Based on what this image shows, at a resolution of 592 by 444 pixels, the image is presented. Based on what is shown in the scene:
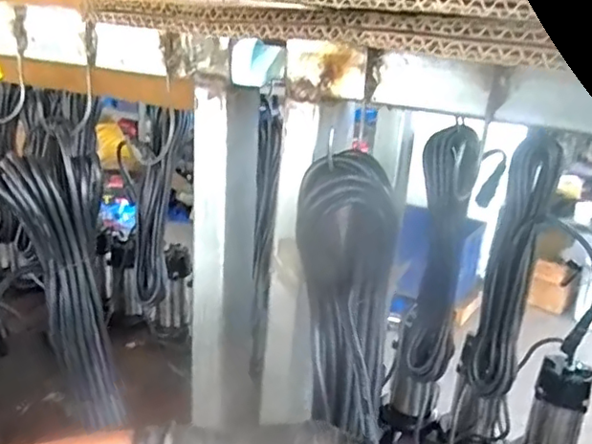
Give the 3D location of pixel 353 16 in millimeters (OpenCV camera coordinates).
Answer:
(24, -85, 250)

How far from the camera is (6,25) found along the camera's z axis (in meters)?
0.627

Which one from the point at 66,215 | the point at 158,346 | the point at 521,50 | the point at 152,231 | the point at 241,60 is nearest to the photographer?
the point at 521,50

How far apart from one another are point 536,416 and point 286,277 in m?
0.770

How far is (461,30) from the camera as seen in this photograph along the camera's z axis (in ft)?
0.736

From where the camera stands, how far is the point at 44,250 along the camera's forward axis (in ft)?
1.848

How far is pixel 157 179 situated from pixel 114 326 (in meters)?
0.736

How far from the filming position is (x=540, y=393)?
1088 mm

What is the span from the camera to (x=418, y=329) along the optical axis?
0.850 m

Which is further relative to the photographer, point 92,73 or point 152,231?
point 152,231

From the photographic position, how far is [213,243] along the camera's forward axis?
58.9cm

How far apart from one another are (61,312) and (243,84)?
294mm

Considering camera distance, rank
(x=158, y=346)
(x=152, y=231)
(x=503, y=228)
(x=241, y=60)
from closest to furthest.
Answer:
1. (x=241, y=60)
2. (x=503, y=228)
3. (x=152, y=231)
4. (x=158, y=346)

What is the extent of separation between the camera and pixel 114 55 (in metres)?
0.574

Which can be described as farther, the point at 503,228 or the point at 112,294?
the point at 112,294

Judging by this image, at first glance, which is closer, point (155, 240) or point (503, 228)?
point (503, 228)

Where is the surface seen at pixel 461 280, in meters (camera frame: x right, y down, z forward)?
(0.227, 0.081, 0.830)

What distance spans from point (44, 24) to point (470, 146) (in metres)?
0.510

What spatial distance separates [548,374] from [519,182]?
0.496 m

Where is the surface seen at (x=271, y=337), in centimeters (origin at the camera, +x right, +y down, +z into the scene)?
(-2.4, 11.1, 58.6)

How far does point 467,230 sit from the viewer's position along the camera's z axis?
0.820 meters

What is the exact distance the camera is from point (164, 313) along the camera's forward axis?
1491mm

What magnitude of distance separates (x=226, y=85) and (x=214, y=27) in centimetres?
22.5
